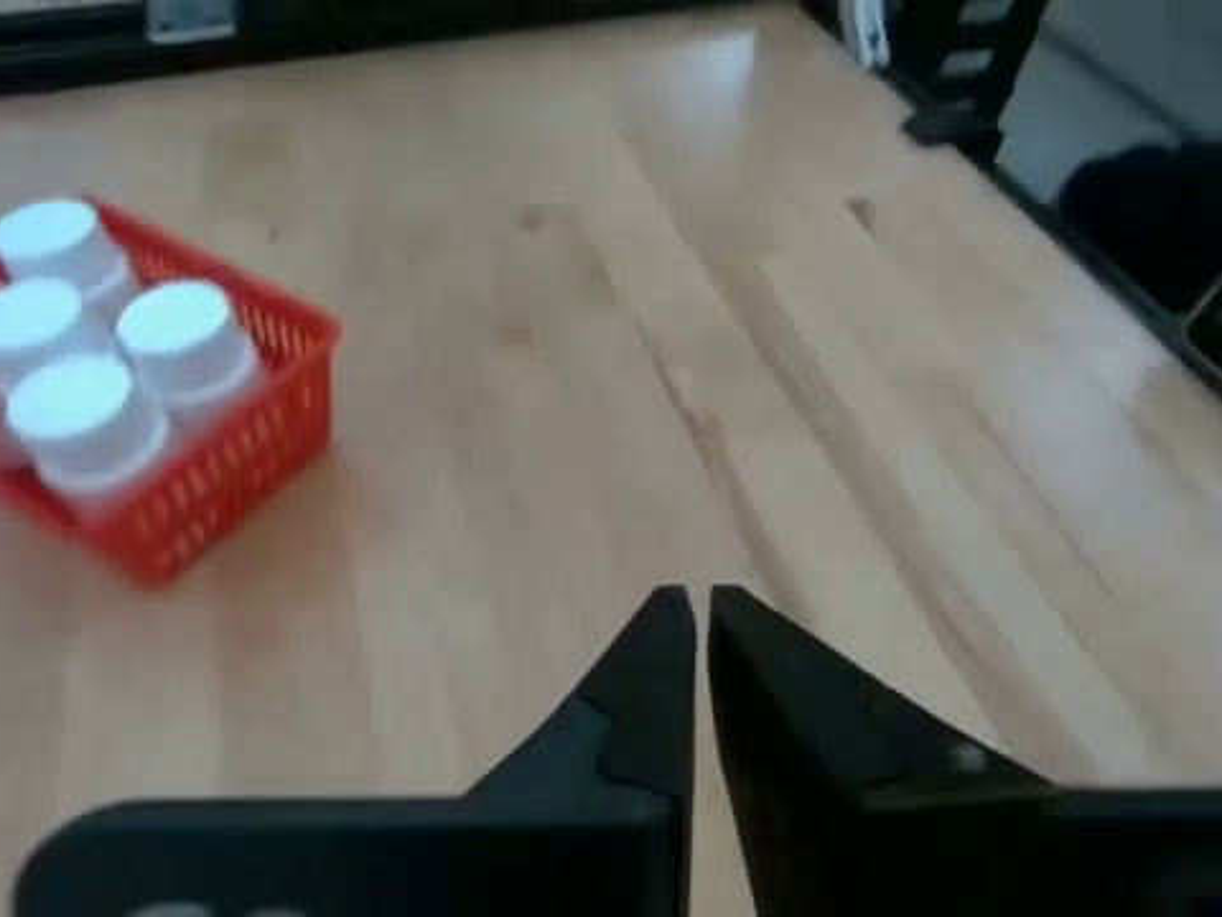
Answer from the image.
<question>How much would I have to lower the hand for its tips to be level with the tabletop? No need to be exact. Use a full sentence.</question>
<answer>To bring its tips level with the tabletop, the hand must descend 16 centimeters.</answer>
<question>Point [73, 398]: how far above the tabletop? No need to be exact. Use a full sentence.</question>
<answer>Point [73, 398] is 7 centimeters above the tabletop.</answer>
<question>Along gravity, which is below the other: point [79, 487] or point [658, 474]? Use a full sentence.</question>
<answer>Of point [79, 487] and point [658, 474], point [658, 474] is lower.</answer>
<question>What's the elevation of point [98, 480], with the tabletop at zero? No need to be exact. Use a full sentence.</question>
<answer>Point [98, 480] is 5 centimeters above the tabletop.</answer>
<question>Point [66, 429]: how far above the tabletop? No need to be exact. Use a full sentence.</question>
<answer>Relative to the tabletop, the height of point [66, 429] is 7 centimeters.</answer>
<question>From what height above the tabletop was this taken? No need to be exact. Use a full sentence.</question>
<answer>The camera is 26 centimeters above the tabletop.</answer>
